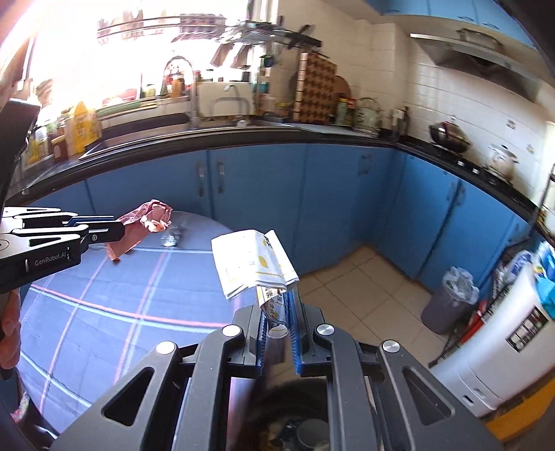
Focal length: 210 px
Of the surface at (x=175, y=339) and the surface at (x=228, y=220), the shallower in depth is the surface at (x=175, y=339).
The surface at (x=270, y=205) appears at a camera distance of eighty-one centimetres.
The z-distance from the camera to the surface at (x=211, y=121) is ninety-two centimetres.
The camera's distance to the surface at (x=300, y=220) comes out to ninety-five centimetres.
